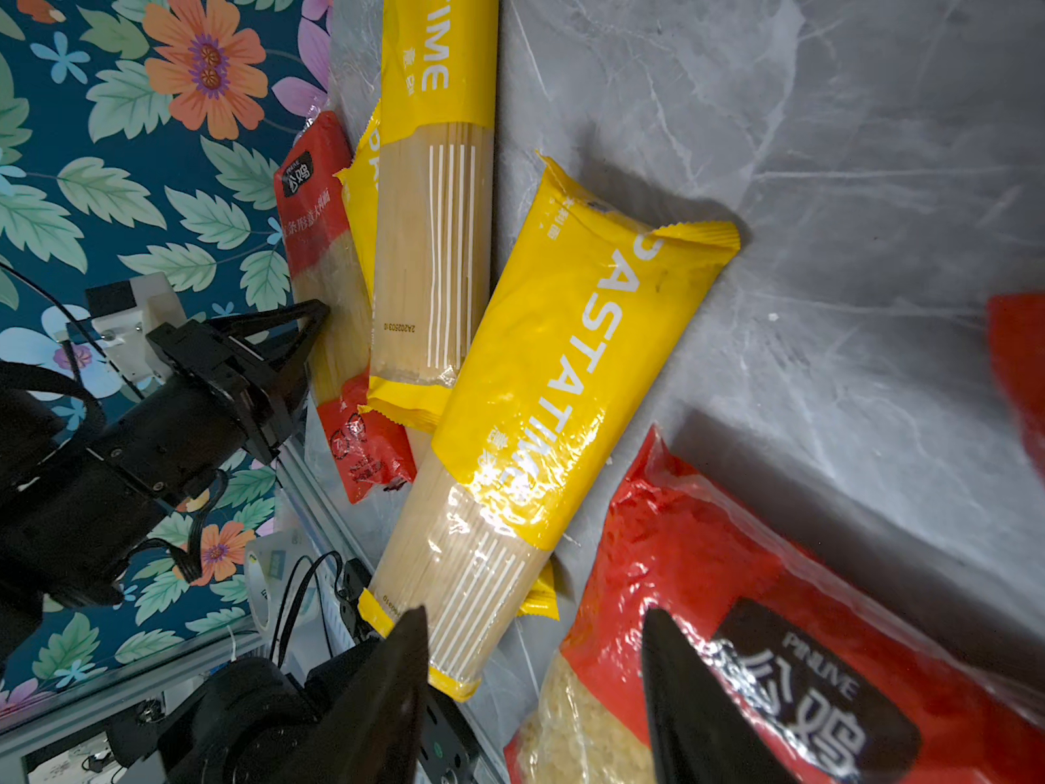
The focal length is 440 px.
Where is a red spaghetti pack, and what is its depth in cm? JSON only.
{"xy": [368, 443], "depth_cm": 30.6}
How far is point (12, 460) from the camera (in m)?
0.215
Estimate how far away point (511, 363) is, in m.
0.203
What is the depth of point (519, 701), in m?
0.277
